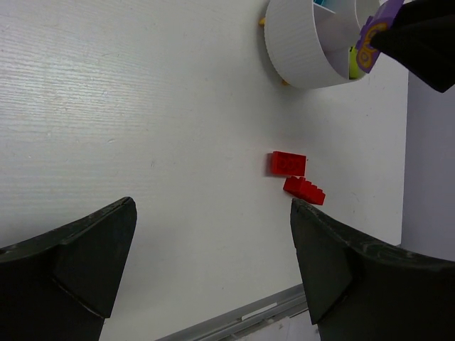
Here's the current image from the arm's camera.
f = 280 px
What forward distance along the approach axis separates the fingertips from the dish seen at [298, 42]? [meters] ~0.244 meters.
Please say whether the dish seen at [298, 42] lies to the right of the robot's hand. Yep.
